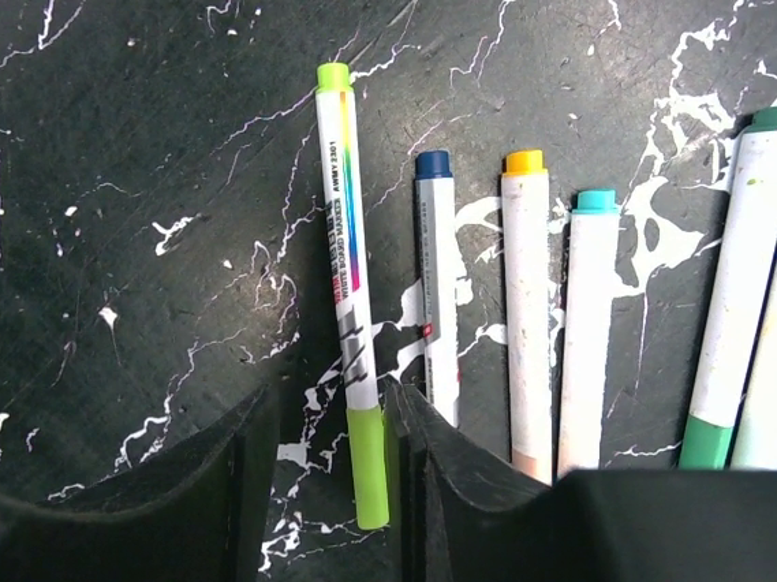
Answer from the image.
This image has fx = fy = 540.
Operator: How far is the bare white marker @ (594, 217) from where the fingertips are? A rough figure will do.
Robot: Roughly 4 inches.
Operator: How distant is the dark blue cap @ (433, 163) from the gripper fingertips? A rough figure will do.
Robot: Roughly 3 inches.
Operator: Measure how far the lime green cap @ (363, 422) is from the gripper's fingertips. A rough figure will do.
Robot: Roughly 1 inch.
